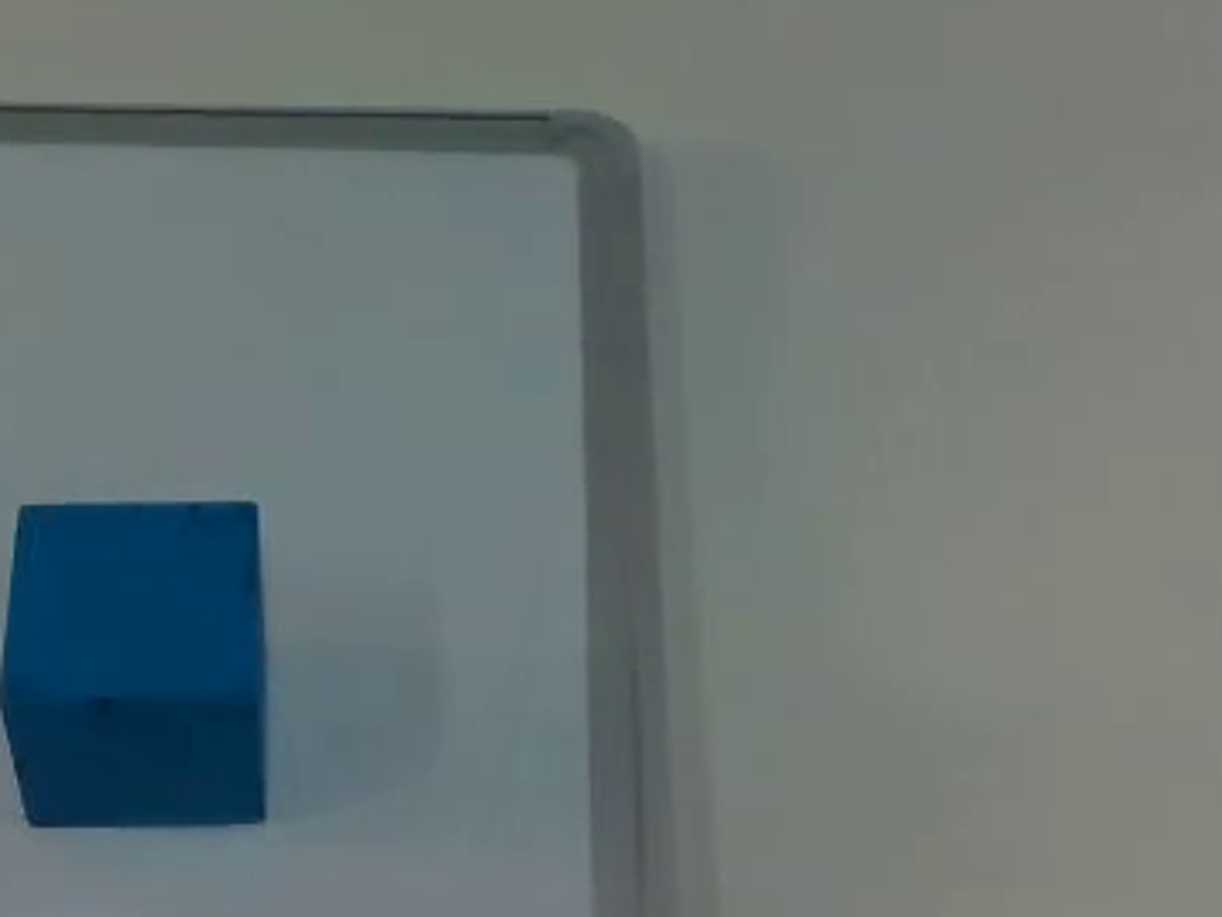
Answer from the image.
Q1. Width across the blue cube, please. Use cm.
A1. 5

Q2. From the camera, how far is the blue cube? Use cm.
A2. 39

